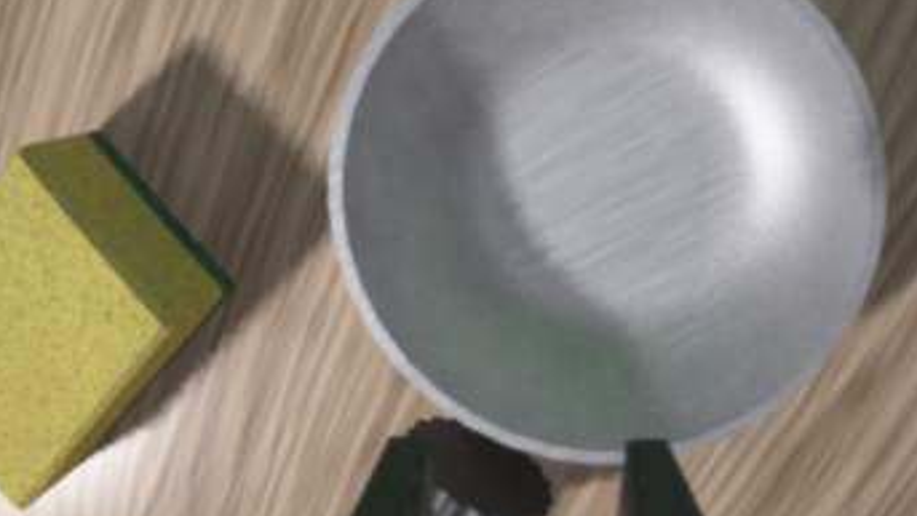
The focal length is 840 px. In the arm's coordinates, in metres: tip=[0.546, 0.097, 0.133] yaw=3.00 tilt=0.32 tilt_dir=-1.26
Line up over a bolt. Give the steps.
Bolt: pixel (477, 503)
Spot straight below the gripper: (576, 298)
Offset right in the image ≈ -0.018 m
Offset up in the image ≈ -0.039 m
Image right, in the arm's axes = (cos(yaw), sin(yaw)) = (cos(3.00), sin(3.00)) = (-0.990, 0.141)
Image up, in the arm's axes = (-sin(yaw), cos(yaw)) = (-0.141, -0.990)
Move = offset right × image right + offset up × image up = -0.018 × (-0.990, 0.141) + (-0.039) × (-0.141, -0.990) = (0.023, 0.036) m
Goal = tip + move = (0.546, 0.097) + (0.023, 0.036) = (0.569, 0.133) m
Length of the move = √(0.023² + 0.036²) = 0.043 m
Lined up before moving (within 0.02 m)? 0.043 ≥ 0.02, so no
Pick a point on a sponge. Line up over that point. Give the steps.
Sponge: pixel (57, 311)
Spot straight below the gripper: (576, 298)
Offset right in the image ≈ -0.121 m
Offset up in the image ≈ -0.002 m
Image right, in the arm's axes = (cos(yaw), sin(yaw)) = (cos(3.00), sin(3.00)) = (-0.990, 0.141)
Image up, in the arm's axes = (-sin(yaw), cos(yaw)) = (-0.141, -0.990)
Move = offset right × image right + offset up × image up = -0.121 × (-0.990, 0.141) + (-0.002) × (-0.141, -0.990) = (0.120, -0.015) m
Goal = tip + move = (0.546, 0.097) + (0.120, -0.015) = (0.666, 0.082) m
Length of the move = √(0.120² + (-0.015)²) = 0.121 m
Lined up before moving (within 0.02 m)? 0.121 ≥ 0.02, so no
